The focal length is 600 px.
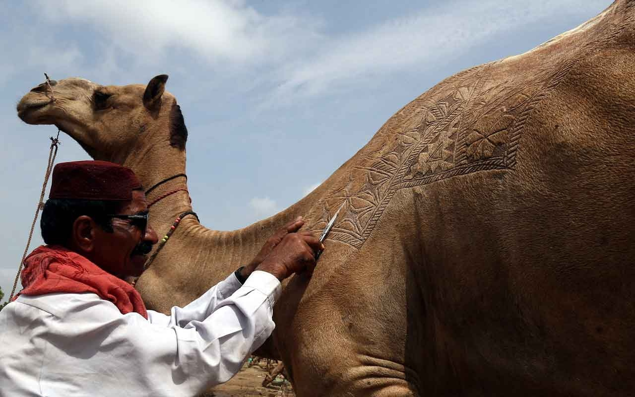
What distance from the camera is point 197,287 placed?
431cm

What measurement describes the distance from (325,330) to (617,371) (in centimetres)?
127

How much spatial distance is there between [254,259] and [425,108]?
1.28 meters

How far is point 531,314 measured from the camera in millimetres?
2480

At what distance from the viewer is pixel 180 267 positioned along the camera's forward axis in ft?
15.0

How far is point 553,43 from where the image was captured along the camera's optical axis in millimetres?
3123

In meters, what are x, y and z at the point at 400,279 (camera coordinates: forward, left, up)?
(2.88, -0.40, -0.39)

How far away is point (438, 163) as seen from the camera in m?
2.91

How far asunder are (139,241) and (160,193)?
105 inches

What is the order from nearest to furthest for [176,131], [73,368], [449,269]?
[73,368] < [449,269] < [176,131]

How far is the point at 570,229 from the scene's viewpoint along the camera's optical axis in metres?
2.37

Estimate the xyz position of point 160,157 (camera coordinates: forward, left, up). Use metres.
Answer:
(5.55, 1.46, 0.38)

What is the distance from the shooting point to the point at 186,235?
492 centimetres

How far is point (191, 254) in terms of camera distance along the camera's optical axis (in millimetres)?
4629

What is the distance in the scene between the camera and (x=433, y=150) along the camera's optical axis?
3.00 m

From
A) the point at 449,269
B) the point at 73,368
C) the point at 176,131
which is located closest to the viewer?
the point at 73,368

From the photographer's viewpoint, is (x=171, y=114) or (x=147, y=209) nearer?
(x=147, y=209)

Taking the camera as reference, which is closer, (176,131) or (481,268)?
(481,268)

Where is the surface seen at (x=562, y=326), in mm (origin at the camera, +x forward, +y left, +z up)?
(2400, -981, -514)

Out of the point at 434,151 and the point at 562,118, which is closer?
the point at 562,118

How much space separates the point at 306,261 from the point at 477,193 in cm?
92

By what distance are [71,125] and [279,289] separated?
392 centimetres

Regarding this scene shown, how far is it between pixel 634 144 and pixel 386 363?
144 centimetres
